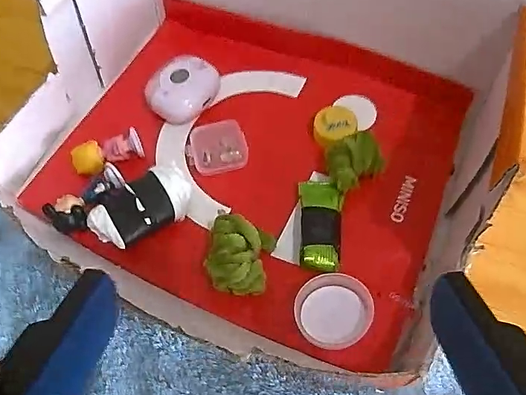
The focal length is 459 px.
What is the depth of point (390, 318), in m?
0.226
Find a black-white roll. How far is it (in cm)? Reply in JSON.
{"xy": [141, 207], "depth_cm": 24.9}
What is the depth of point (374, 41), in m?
0.299
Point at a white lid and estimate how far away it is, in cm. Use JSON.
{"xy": [335, 312], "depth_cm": 21.5}
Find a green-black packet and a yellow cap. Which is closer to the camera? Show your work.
Green-black packet: at (320, 224), depth ≈ 24.8 cm
Yellow cap: at (335, 127), depth ≈ 28.6 cm
Comparison: 24.8 < 28.6
Closer: green-black packet
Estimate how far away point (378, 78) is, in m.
0.316
